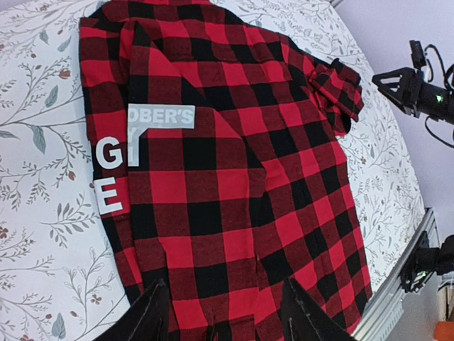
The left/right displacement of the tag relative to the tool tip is 9.1 centimeters to the left.
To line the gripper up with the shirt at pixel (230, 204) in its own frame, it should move 0.6 centimeters to the right and 7.2 centimeters down.
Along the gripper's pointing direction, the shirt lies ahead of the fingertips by 17.1 centimeters.
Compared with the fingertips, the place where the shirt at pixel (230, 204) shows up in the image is higher.
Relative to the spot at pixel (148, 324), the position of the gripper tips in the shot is higher.
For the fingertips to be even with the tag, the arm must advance 19.3 centimeters.
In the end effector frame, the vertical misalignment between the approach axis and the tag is 2.8 centimeters up.
